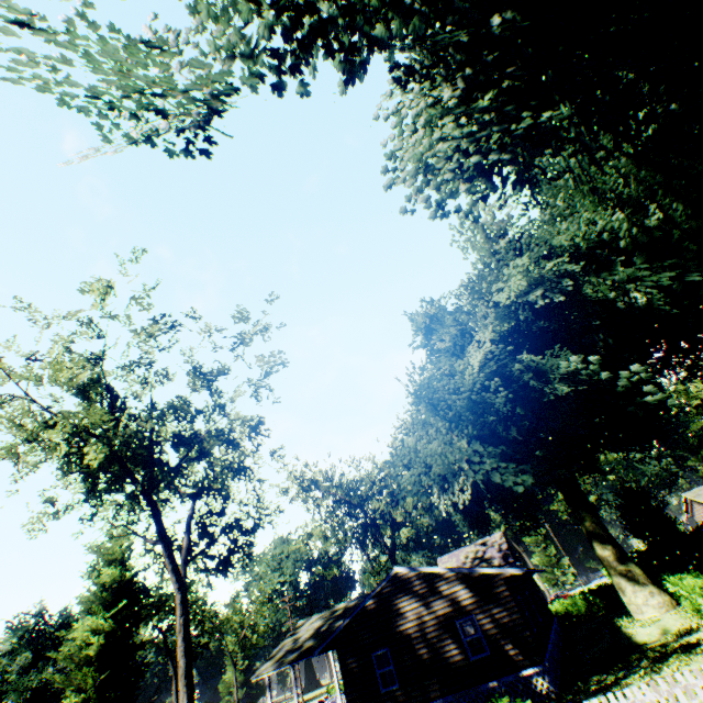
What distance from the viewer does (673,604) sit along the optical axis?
20.2m

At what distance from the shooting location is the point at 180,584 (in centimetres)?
1678

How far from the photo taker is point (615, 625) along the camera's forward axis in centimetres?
2106

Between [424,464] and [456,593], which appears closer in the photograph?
[456,593]

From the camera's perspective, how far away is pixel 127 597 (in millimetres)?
25141

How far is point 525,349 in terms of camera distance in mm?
22156

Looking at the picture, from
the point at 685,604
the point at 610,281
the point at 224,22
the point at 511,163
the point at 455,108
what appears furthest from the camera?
the point at 610,281

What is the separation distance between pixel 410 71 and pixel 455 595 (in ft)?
76.7

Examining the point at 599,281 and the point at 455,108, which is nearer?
the point at 455,108

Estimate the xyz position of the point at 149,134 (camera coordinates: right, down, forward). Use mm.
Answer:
(-4341, -4672, 7570)

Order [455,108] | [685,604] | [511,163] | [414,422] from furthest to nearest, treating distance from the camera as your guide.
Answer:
[414,422] > [685,604] > [455,108] > [511,163]

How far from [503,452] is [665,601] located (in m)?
11.5

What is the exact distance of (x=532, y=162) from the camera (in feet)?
27.7

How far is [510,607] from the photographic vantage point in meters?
17.2

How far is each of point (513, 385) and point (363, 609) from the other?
1549cm

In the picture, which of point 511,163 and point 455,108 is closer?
point 511,163

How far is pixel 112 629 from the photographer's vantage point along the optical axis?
23.1 metres

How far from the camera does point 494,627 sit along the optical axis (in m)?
17.1

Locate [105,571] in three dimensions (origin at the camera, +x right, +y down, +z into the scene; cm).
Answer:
(-1722, 1545, 2466)

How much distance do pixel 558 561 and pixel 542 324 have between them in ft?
254

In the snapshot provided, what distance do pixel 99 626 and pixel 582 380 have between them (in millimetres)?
33077

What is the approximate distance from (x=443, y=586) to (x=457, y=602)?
0.96 metres

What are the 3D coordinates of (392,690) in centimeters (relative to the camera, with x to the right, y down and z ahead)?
(208, 1713, 1777)
